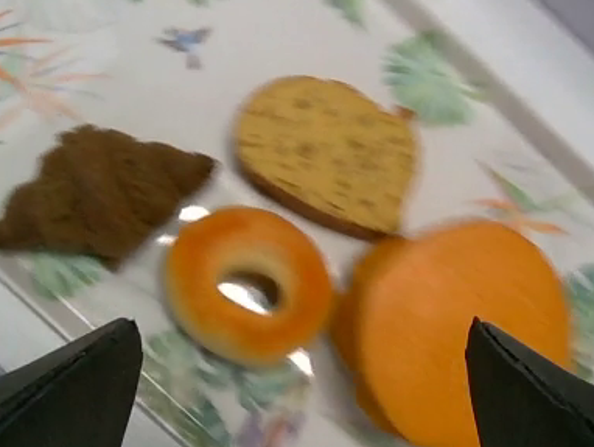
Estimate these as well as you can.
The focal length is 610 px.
The dark croissant is the goal: which vertical direction on screen gets the glazed donut there? up
In this photo, with respect to the glazed donut, does the dark croissant appear left or right? left
The location of the bread at (328, 154): how do I move the glazed donut at (248, 282) there, using the camera's left/right, up/down and forward/back? (in cm) right 4.5, up 7.5, forward 2.2
is a 5cm opening between the fingers too small for the bread? yes
